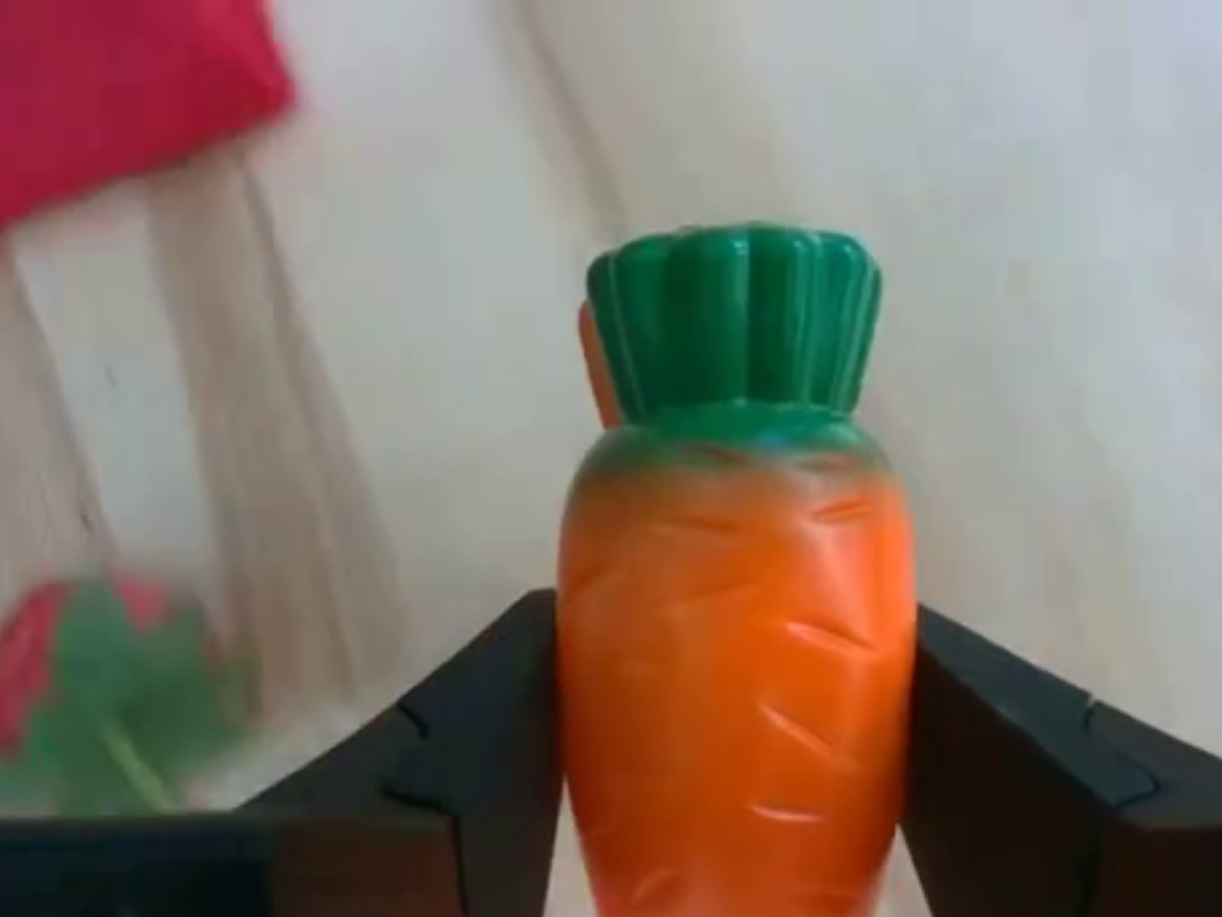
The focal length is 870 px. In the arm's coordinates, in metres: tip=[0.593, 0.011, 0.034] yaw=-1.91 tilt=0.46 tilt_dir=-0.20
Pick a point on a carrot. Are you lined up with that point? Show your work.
Carrot: pixel (732, 553)
Where the gripper would land: (739, 632)
Offset right in the picture ≈ -0.001 m
Offset up in the picture ≈ 0.009 m
Picture right, in the arm's axes = (cos(yaw), sin(yaw)) = (cos(-1.91), sin(-1.91)) = (-0.333, -0.943)
Picture up, in the arm's axes = (-sin(yaw), cos(yaw)) = (0.943, -0.333)
Move = offset right × picture right + offset up × picture up = -0.001 × (-0.333, -0.943) + 0.009 × (0.943, -0.333) = (0.009, -0.002) m
Target = tip + move = (0.593, 0.011) + (0.009, -0.002) = (0.602, 0.009) m
Length of the move = √(0.009² + (-0.002)²) = 0.009 m
Lined up (within 0.02 m)? 0.009 < 0.02, so yes
